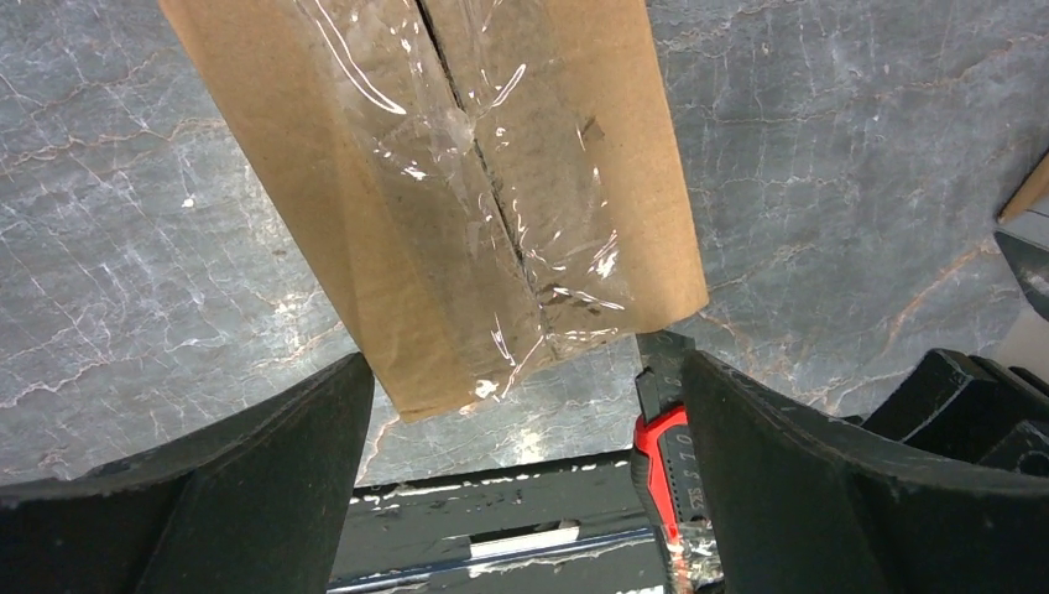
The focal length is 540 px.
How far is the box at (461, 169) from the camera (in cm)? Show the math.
True span: about 9.2 cm
Opposite edges: (278, 212), (669, 121)
Span in the image = sqrt((669 - 278)^2 + (212 - 121)^2) = 401 px
Distance = focal length * true span / span in the image = 540 * 9.2 / 401 = 12.4 cm
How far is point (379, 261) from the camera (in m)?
0.13
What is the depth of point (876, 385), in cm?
35.8
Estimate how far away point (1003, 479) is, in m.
0.06
